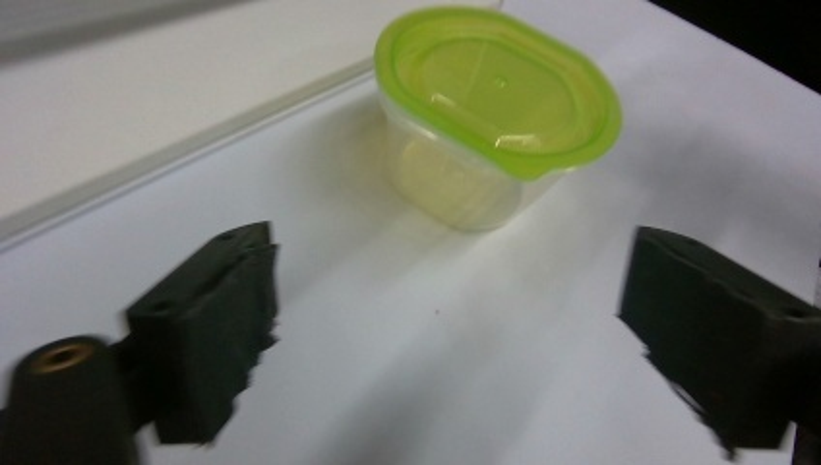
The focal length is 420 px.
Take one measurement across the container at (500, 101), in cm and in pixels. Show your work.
Actual size ≈ 10.2 cm
Edge pixels: (387, 165), (562, 43)
Size in pixels = √((562 − 387)² + (165 − 43)²) = 213 px
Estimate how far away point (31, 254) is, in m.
0.152
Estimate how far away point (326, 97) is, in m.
0.237
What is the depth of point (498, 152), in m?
0.147
